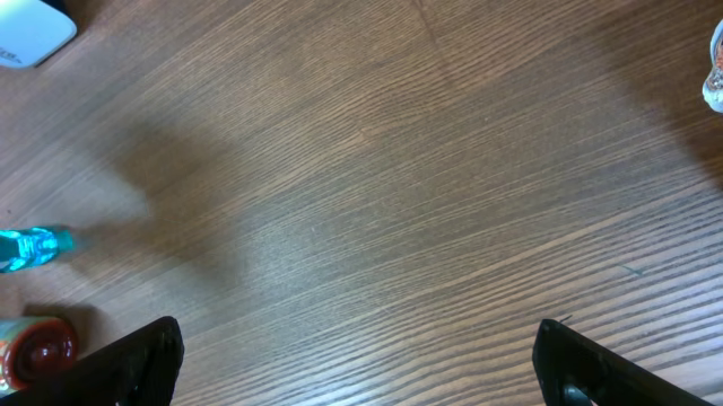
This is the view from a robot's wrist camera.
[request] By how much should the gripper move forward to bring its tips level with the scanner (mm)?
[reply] 282
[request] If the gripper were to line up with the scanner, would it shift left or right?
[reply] left
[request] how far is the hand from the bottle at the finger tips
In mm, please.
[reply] 391
